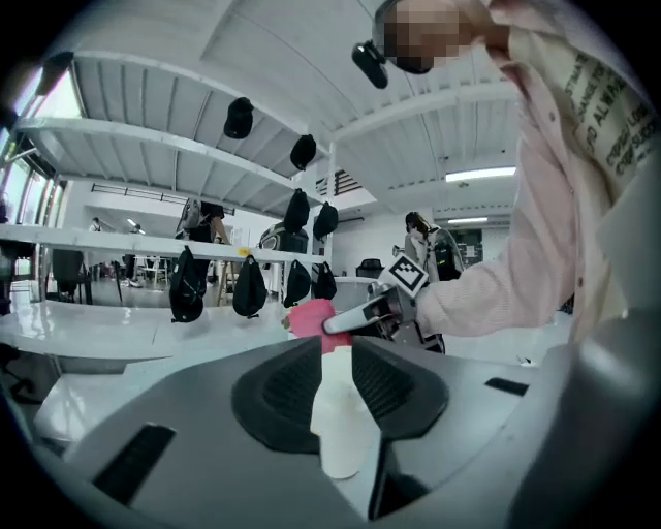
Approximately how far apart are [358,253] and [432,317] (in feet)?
15.53

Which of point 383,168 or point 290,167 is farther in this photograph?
point 383,168

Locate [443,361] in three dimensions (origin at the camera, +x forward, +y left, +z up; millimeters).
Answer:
(63, -57, -52)

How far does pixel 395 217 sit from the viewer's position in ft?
14.41

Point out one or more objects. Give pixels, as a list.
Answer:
- drink container (336, 425)

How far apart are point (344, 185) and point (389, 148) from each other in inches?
95.26

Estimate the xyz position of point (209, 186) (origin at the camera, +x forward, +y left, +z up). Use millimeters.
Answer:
(790, 803, 485)

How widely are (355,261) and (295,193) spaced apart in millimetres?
4203

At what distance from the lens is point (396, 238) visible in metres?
4.33

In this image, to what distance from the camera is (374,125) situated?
1.56m

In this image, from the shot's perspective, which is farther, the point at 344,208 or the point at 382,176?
the point at 344,208

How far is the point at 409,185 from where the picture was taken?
316.9cm

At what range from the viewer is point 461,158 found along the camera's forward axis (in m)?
1.97

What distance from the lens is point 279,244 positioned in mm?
1006

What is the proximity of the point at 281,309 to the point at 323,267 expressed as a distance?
477mm

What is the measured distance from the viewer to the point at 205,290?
0.48 meters

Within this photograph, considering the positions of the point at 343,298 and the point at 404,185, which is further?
the point at 404,185

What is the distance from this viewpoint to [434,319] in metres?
0.21
